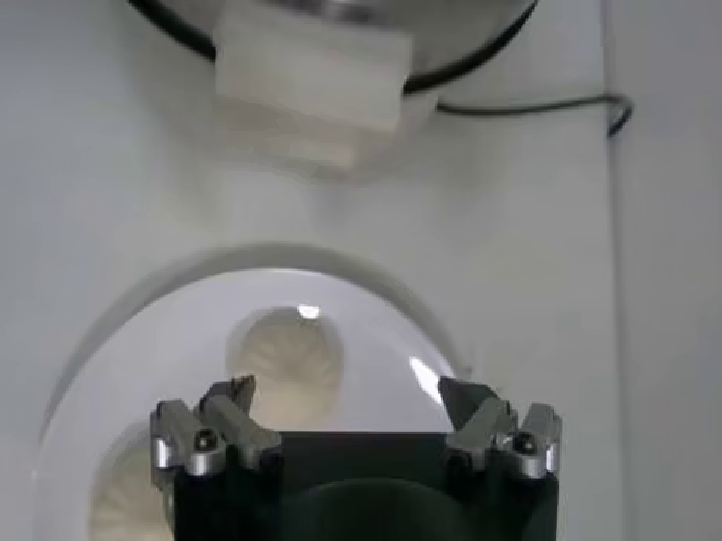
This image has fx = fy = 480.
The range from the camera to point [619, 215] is 17.0 inches.
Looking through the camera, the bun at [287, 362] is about 13.2 inches away.
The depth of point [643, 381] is 16.2 inches.
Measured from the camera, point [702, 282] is 17.3 inches away.
